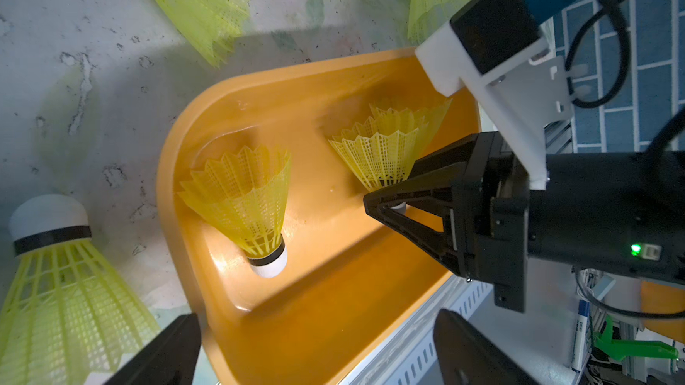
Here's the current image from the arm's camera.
To get to the bracketed shuttlecock at (x=240, y=212), does the orange storage box at (x=294, y=328) need to travel up or down in the frame?
[a] up [b] down
Answer: [a]
If the gripper were moved to the right, would it end up farther from the orange storage box at (x=294, y=328)?
[a] Yes [b] No
Answer: [a]
is the robot's hand on the left or right of the bracketed shuttlecock at (x=240, y=212) in this shot?
[a] left [b] right
Answer: [b]
